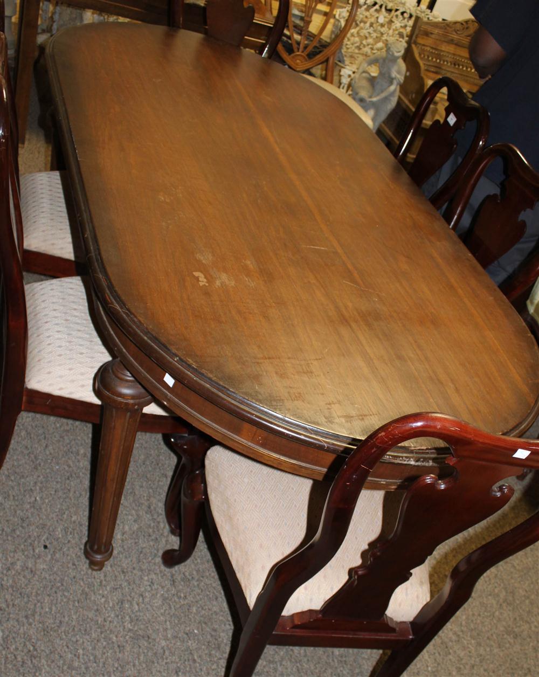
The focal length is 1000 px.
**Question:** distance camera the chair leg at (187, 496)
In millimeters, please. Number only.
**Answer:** 2545

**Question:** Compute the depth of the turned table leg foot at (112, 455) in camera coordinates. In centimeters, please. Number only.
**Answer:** 245.0

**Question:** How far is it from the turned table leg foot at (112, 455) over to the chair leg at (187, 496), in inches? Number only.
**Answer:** 9.0

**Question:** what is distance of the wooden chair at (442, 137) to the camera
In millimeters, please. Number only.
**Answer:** 3189

